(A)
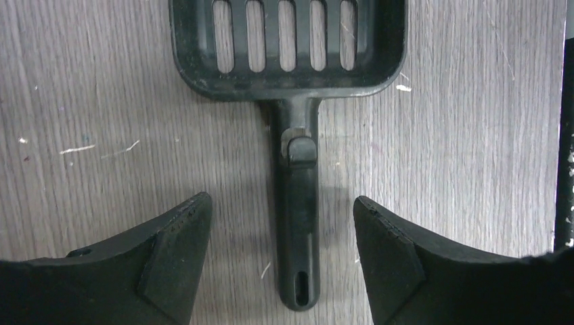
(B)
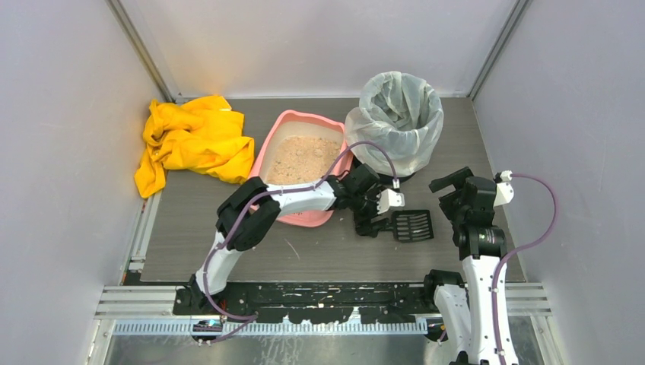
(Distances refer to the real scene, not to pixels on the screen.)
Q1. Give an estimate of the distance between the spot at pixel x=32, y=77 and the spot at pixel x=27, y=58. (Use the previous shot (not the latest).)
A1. about 9 mm

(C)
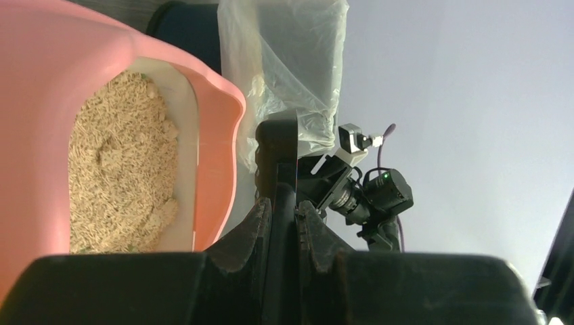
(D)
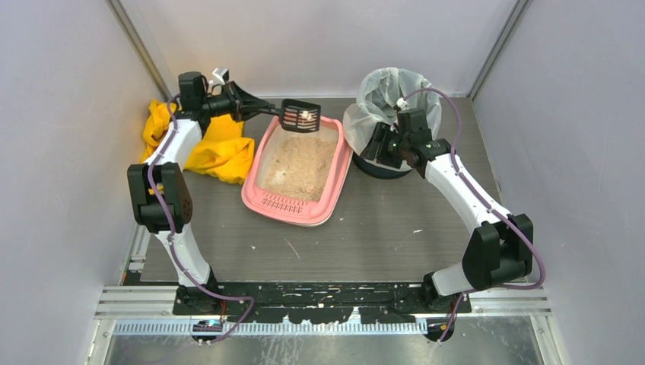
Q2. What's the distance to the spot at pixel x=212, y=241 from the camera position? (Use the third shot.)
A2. about 388 mm

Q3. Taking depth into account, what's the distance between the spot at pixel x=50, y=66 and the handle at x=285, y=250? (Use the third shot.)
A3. about 160 mm

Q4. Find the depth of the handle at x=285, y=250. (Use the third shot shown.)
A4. about 101 mm

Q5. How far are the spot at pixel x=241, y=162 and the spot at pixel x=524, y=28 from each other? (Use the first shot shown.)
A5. about 173 mm

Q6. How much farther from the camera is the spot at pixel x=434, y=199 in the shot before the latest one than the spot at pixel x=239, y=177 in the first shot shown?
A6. 763 mm

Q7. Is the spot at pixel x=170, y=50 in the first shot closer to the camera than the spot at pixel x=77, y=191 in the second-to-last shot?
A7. yes

